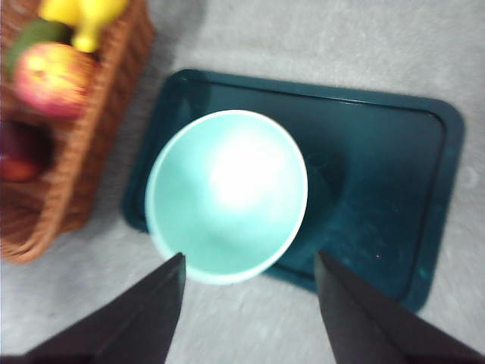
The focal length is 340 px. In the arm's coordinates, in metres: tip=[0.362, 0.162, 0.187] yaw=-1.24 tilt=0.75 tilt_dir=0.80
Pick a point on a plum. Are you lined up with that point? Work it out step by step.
Plum: pixel (17, 152)
Spot straight below the gripper: (326, 273)
Offset right in the image: about -0.269 m
Offset up in the image: about 0.108 m
Image right, in the arm's axes = (cos(yaw), sin(yaw)) = (cos(-1.24), sin(-1.24)) = (0.325, -0.946)
Image up, in the arm's axes = (-sin(yaw), cos(yaw)) = (0.946, 0.325)
Move = offset right * image right + offset up * image up = -0.269 * (0.325, -0.946) + 0.108 * (0.946, 0.325) = (0.015, 0.290) m
Goal = tip + move = (0.362, 0.162) + (0.015, 0.290) = (0.377, 0.452) m
Distance to move = sqrt(0.015^2 + 0.290^2) = 0.290 m
Lined up (within 0.02 m)? 0.290 >= 0.02, so no
